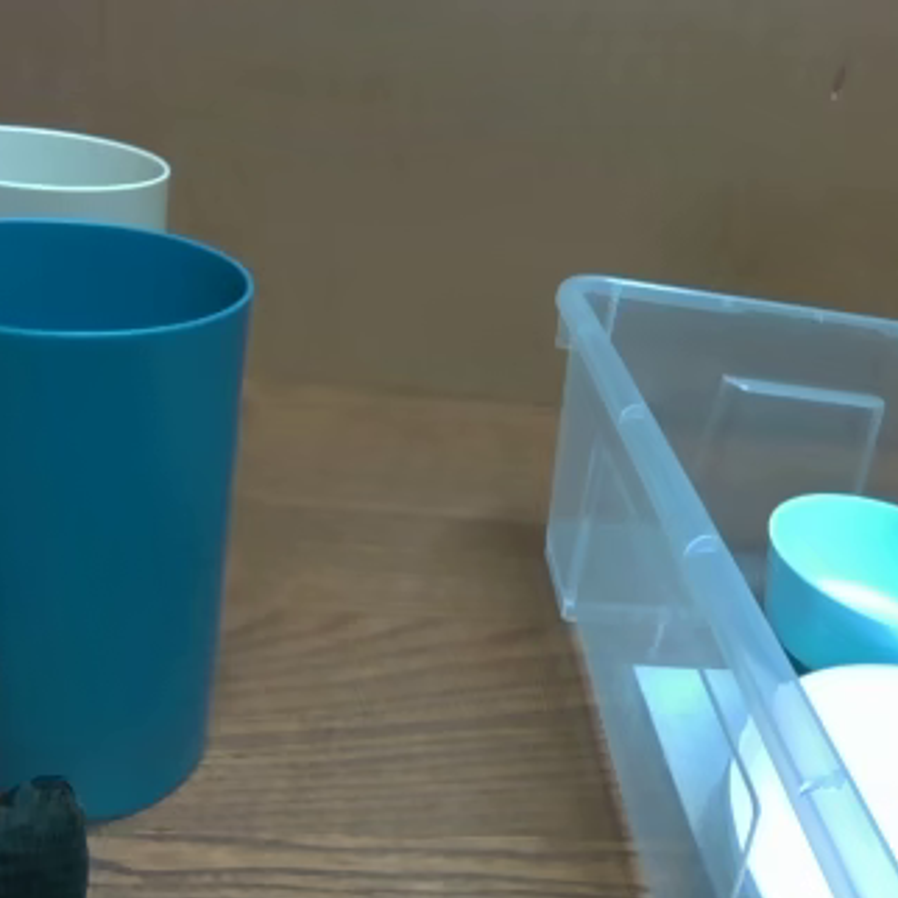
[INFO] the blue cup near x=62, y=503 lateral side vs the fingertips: left
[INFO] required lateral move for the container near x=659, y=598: right
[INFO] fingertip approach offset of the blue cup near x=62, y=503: 125 millimeters
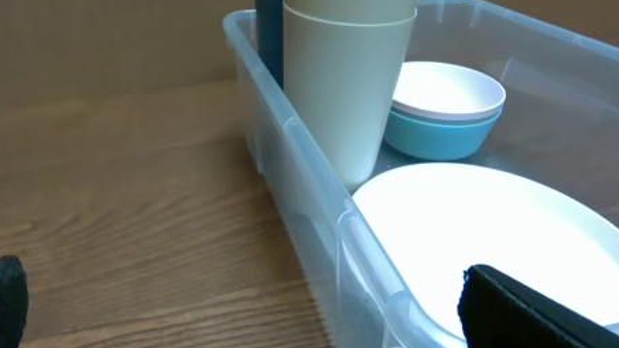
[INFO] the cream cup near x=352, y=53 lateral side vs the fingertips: right
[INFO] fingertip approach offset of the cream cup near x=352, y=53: 200 millimeters
